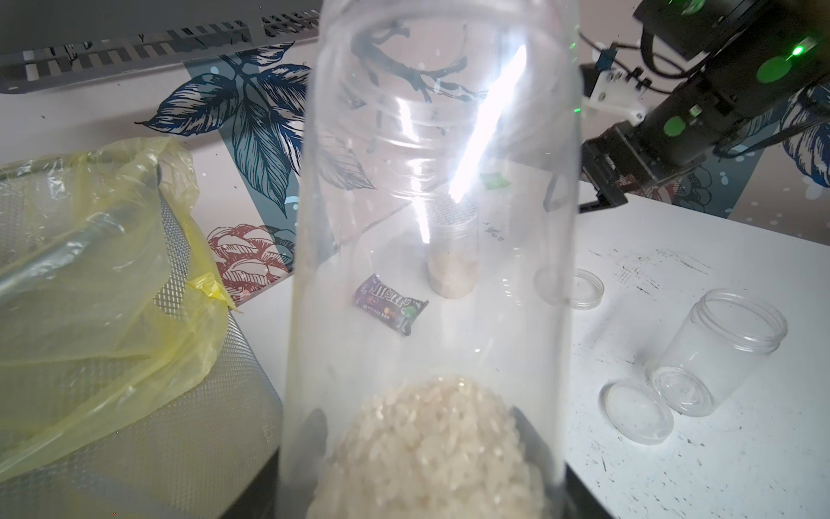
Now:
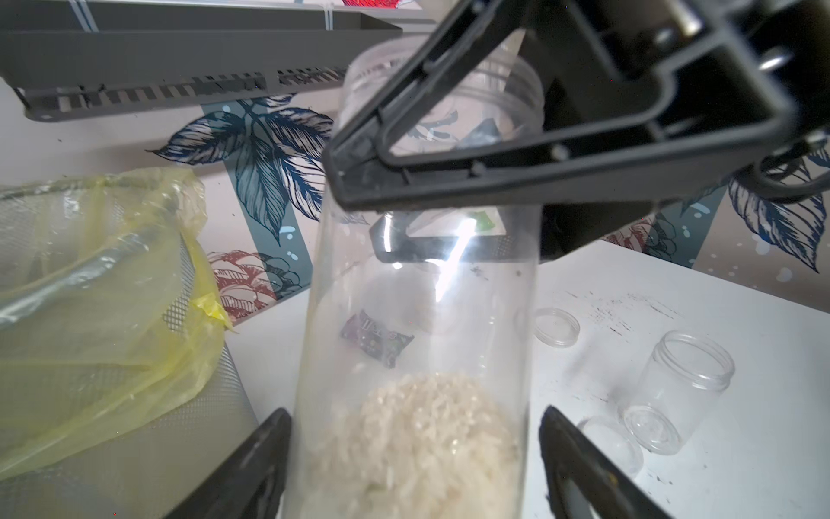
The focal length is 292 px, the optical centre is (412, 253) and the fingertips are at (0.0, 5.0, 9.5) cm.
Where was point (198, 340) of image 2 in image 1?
[200, 322]
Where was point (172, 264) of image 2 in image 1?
[155, 245]
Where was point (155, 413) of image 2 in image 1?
[161, 401]
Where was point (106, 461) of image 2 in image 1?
[117, 450]
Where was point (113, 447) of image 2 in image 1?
[124, 436]
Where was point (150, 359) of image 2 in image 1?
[146, 348]
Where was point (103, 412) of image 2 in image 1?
[101, 406]
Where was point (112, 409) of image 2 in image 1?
[110, 403]
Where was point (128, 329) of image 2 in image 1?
[111, 320]
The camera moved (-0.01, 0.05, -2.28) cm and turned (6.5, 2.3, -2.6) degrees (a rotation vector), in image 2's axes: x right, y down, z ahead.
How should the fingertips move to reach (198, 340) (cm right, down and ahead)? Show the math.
Match in image 1: (200, 322)
Lens distortion: small
Corrected for the turn = (200, 322) rotated by (-6.5, -2.3, 2.6) degrees = (170, 350)
Disparity in x = 170 − 198 = -28 px
Pixels from centre = 170 − 412 = -242 px
Depth = (focal length × move right − pixels from centre × move ahead) / disparity = (292 × (-0.01) − (-242) × (-2.28)) / (-28) = (-2.92 − 551.76) / (-28) = -554.68 / (-28) = 19.8 cm
Right of the camera ≈ -14.5 cm
Down from the camera ≈ 5.5 cm
Offset = (right, down, depth) − fingertips = (-14.5, 5.5, 19.8) − (0.0, 5.0, 9.5) = (-14.5, 0.5, 10.3) cm
If I closed now, would that point be between the fingertips? no
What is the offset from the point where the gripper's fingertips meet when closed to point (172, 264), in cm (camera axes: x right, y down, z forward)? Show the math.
Match in image 1: (155, 245)
Lens distortion: small
Corrected for the turn = (155, 245) rotated by (-6.5, -2.3, 2.6) degrees = (133, 266)
Disparity in x = 133 − 172 = -39 px
Pixels from centre = 133 − 412 = -279 px
Depth = (focal length × move right − pixels from centre × move ahead) / disparity = (292 × (-0.01) − (-279) × (-2.28)) / (-39) = (-2.92 − 636.12) / (-39) = -639.04 / (-39) = 16.4 cm
Right of the camera = (x − centre x) × depth / focal length = (172 − 412) × 16.4 / 292 = -13.5 cm
Down from the camera = (y − centre y) × depth / focal length = (264 − 253) × 16.4 / 292 = 0.6 cm
Offset = (right, down, depth) − fingertips = (-13.5, 0.6, 16.4) − (0.0, 5.0, 9.5) = (-13.5, -4.4, 6.9) cm
If I closed now, would that point be between the fingertips? no
